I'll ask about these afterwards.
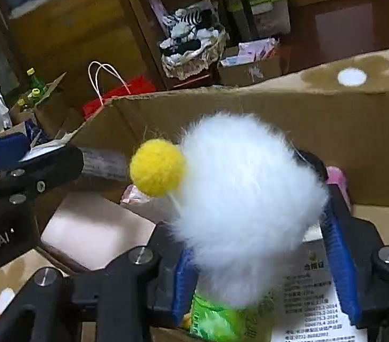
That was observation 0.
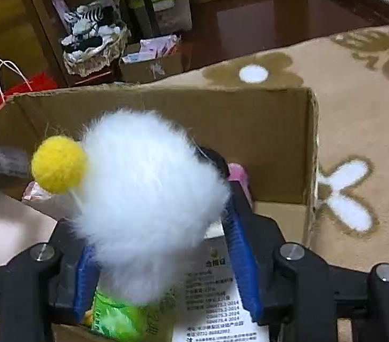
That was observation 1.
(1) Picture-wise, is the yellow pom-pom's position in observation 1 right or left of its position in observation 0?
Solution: Left
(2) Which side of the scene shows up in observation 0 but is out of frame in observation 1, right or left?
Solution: Left
